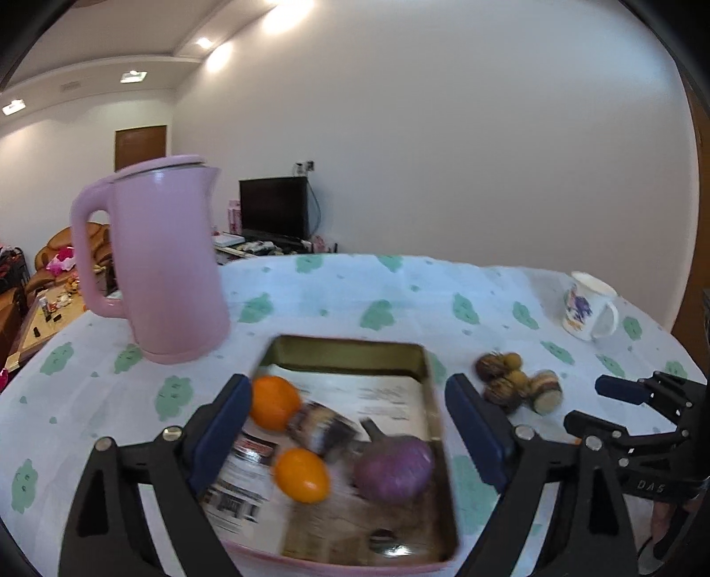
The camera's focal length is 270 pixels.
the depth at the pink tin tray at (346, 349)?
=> Its depth is about 261 millimeters.
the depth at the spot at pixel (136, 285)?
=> Its depth is about 228 millimeters.
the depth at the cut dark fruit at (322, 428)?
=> Its depth is about 168 millimeters.
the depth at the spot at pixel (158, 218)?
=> Its depth is about 214 millimeters.
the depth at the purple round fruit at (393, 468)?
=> Its depth is about 132 millimeters.
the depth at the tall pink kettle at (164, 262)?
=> Its depth is about 233 millimeters.
